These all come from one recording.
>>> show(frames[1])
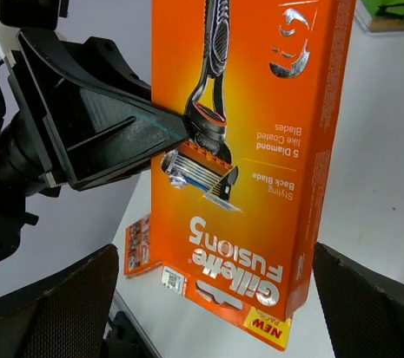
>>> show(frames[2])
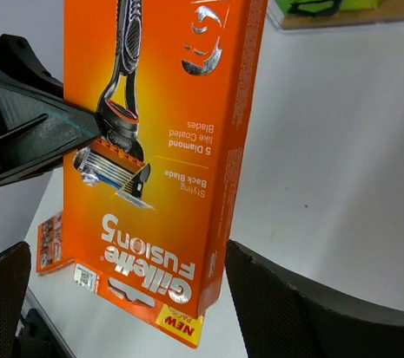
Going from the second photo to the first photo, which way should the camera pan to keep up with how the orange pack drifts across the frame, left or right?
right
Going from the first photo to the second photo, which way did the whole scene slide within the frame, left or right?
left
